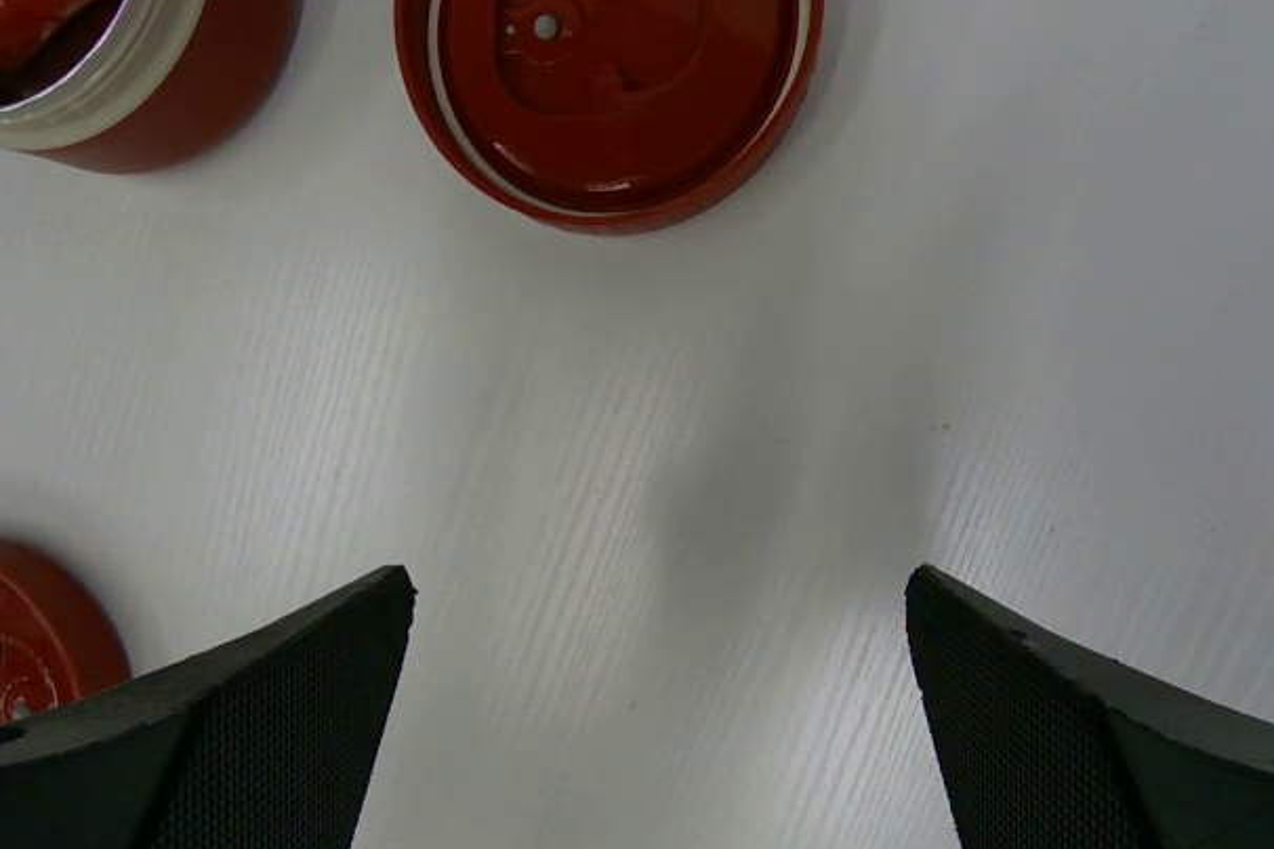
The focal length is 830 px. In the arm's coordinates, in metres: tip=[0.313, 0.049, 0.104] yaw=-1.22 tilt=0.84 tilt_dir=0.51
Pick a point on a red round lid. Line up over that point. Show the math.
Red round lid: at (64, 654)
Spot straight below the gripper: (708, 528)
Error right in the image ≈ -0.206 m
Error up in the image ≈ -0.045 m
Image right, in the arm's axes = (cos(yaw), sin(yaw)) = (cos(-1.22), sin(-1.22)) = (0.344, -0.939)
Image up, in the arm's axes = (-sin(yaw), cos(yaw)) = (0.939, 0.344)
Move = error right · image right + error up · image up = -0.206 · (0.344, -0.939) + (-0.045) · (0.939, 0.344) = (-0.113, 0.178) m
Goal = tip + move = (0.313, 0.049) + (-0.113, 0.178) = (0.200, 0.227) m
Distance to move = √((-0.113)² + 0.178²) = 0.211 m
Lined up to begin with (within 0.02 m)? 0.211 ≥ 0.02, so no
